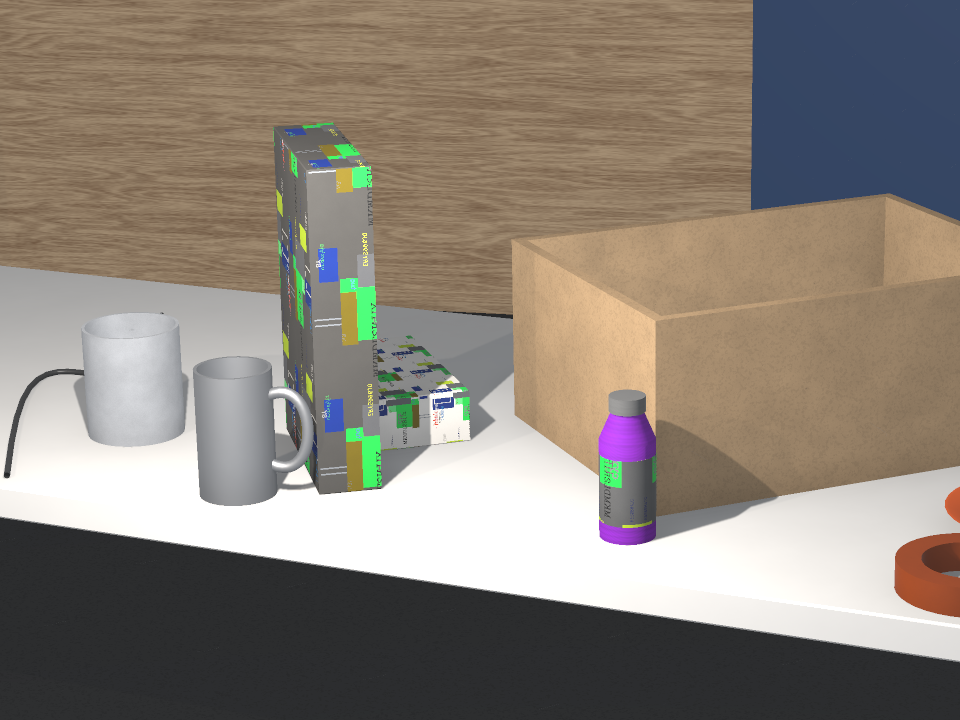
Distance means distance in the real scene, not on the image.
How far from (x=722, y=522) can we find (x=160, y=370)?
54.7 cm

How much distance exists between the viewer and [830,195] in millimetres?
4482

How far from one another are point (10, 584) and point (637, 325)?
2.104 metres

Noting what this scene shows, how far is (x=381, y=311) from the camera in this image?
8.975 ft

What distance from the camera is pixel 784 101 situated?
14.660ft

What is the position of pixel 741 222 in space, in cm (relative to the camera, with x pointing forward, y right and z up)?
(241.4, 24.8, 13.0)

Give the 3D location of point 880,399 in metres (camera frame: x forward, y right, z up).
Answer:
(2.177, 0.342, -0.034)

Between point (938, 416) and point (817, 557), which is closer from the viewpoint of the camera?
point (817, 557)

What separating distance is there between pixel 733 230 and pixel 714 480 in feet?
1.180

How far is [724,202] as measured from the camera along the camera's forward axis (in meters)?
5.208

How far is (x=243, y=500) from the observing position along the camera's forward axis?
7.106 feet

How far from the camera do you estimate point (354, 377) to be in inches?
85.26

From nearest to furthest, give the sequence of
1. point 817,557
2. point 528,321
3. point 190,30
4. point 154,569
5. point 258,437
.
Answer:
1. point 817,557
2. point 258,437
3. point 528,321
4. point 154,569
5. point 190,30

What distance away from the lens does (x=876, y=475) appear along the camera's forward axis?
2.196 meters

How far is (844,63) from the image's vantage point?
4405 mm

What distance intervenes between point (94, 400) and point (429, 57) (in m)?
3.033

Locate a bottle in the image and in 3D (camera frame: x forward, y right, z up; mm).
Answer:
(627, 472), at (2042, 118, -90)

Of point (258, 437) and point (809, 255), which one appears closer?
point (258, 437)
